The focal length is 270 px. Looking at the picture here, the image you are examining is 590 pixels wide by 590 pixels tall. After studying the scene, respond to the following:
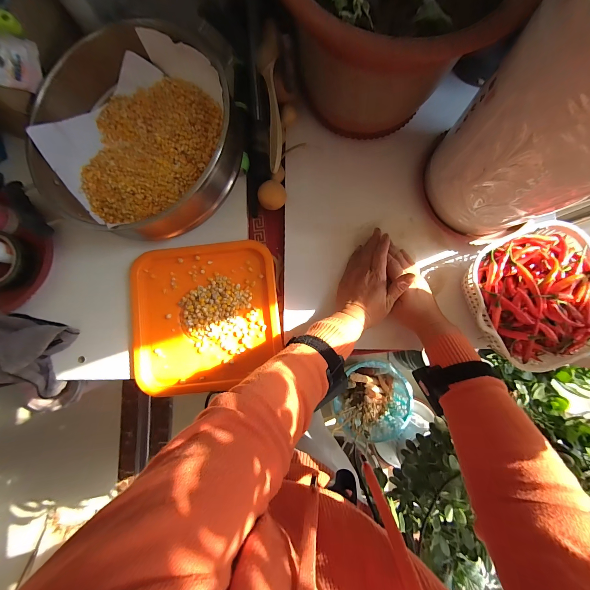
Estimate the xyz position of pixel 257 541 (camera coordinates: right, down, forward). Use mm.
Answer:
(-26, 169, 185)

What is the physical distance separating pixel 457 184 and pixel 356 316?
236 millimetres

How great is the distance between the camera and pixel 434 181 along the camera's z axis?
1.411 feet

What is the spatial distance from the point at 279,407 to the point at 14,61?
569 millimetres

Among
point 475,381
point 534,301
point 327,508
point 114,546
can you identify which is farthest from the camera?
point 534,301

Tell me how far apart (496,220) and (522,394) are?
1.169 ft

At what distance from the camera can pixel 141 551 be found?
0.133 metres

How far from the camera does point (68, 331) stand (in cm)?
44.2

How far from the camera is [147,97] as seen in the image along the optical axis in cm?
46.7

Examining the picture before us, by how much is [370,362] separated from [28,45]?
1.082 m

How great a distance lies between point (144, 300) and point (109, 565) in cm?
38.8

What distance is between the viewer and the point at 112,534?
14.0 centimetres

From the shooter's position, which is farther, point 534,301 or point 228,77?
point 228,77

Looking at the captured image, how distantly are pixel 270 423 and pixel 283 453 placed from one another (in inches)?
1.24

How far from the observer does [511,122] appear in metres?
0.281

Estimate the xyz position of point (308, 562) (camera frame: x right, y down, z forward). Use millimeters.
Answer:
(9, 188, 191)

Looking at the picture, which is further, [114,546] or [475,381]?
[475,381]

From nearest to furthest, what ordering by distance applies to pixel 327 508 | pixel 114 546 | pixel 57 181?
pixel 114 546 → pixel 327 508 → pixel 57 181

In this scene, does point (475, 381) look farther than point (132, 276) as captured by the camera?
No

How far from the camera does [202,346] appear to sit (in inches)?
17.70

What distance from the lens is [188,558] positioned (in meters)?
0.140

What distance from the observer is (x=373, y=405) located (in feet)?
3.363

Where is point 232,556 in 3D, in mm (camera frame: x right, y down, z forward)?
(-38, 159, 165)
